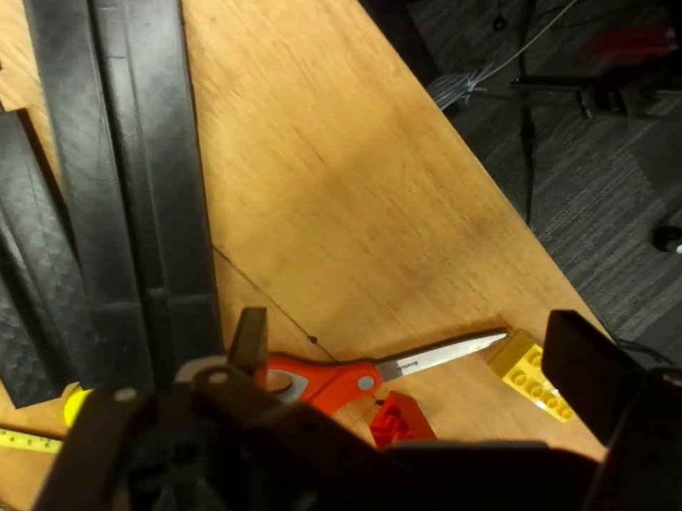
[request] The point at column 202, row 316 is how far from the camera? Measure in centimetres. No need to be exact. Number only.
[reply] 27
[request] Depth check: is the point at column 440, row 62 in front of the point at column 20, row 415 from the camera's point of view? Reply YES or NO.
[reply] NO.
[request] please estimate depth for the point at column 526, row 135
Measure in centimetres. No need to be exact. Number only.
[reply] 126
[request] What's the camera depth reading for the point at column 563, row 359? Measure in centimetres. No need to be exact. Number only.
[reply] 15
